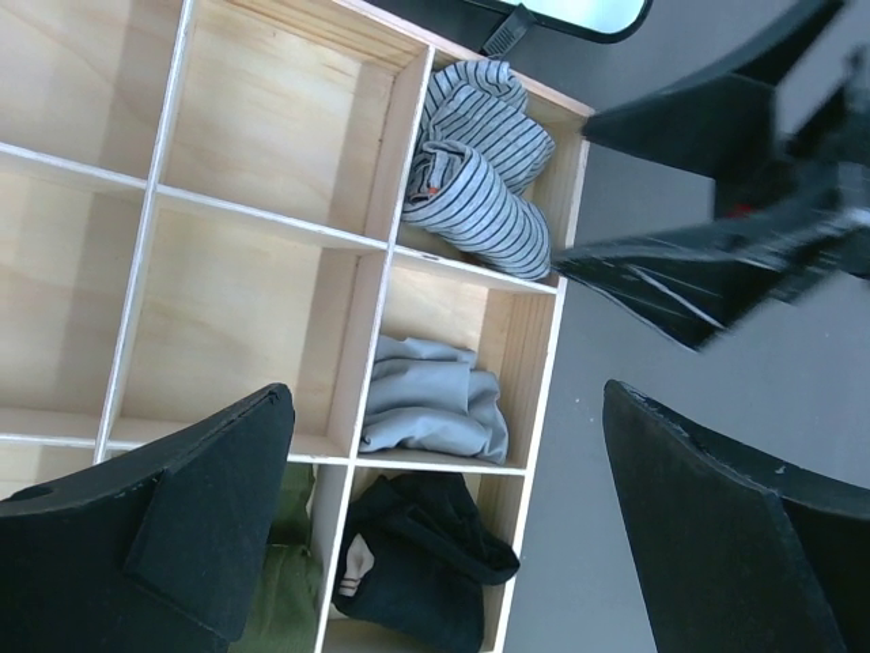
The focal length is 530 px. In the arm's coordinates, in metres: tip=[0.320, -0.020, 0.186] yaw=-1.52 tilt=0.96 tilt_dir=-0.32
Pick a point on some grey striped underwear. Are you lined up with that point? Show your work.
Grey striped underwear: at (457, 197)
Where the gripper would land, going straight down: (314, 362)
Gap right in the image ≈ 0.051 m
Gap up in the image ≈ 0.081 m
Image right, in the arm's axes = (cos(yaw), sin(yaw)) = (cos(-1.52), sin(-1.52)) = (0.051, -0.999)
Image up, in the arm's axes = (-sin(yaw), cos(yaw)) = (0.999, 0.051)
Move = gap right * image right + gap up * image up = 0.051 * (0.051, -0.999) + 0.081 * (0.999, 0.051) = (0.084, -0.047) m
Target = tip + move = (0.320, -0.020) + (0.084, -0.047) = (0.404, -0.067) m
Distance to move = sqrt(0.084^2 + (-0.047)^2) = 0.096 m
Lined up (within 0.02 m)? 0.096 >= 0.02, so no
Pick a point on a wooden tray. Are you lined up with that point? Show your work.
Wooden tray: at (207, 153)
Where the gripper would land, going straight down: (314, 362)
Gap right in the image ≈ -0.055 m
Gap up in the image ≈ 0.110 m
Image right, in the arm's axes = (cos(yaw), sin(yaw)) = (cos(-1.52), sin(-1.52)) = (0.051, -0.999)
Image up, in the arm's axes = (-sin(yaw), cos(yaw)) = (0.999, 0.051)
Move = gap right * image right + gap up * image up = -0.055 * (0.051, -0.999) + 0.110 * (0.999, 0.051) = (0.107, 0.061) m
Target = tip + move = (0.320, -0.020) + (0.107, 0.061) = (0.427, 0.041) m
Distance to move = sqrt(0.107^2 + 0.061^2) = 0.123 m
Lined up (within 0.02 m)? 0.123 >= 0.02, so no
